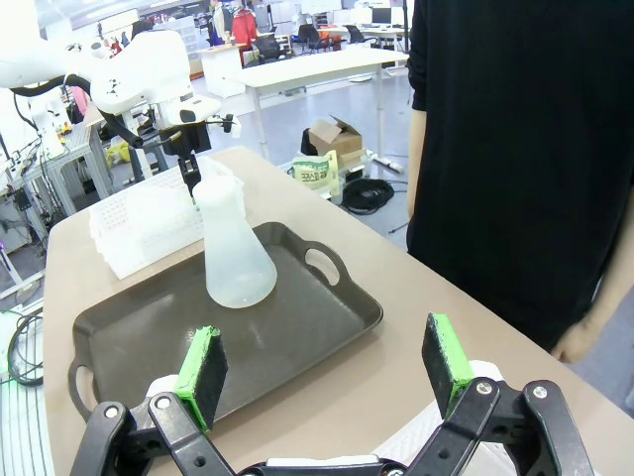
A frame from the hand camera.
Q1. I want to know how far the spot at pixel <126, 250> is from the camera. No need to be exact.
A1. 54 centimetres.

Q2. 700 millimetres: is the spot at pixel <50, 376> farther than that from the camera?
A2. No.

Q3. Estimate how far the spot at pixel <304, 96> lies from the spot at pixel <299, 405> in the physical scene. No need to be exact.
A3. 477 centimetres.

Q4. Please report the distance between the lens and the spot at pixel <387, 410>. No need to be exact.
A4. 35 centimetres.

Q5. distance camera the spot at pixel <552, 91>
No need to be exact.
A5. 32 centimetres.

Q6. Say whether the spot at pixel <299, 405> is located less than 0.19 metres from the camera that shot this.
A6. No.

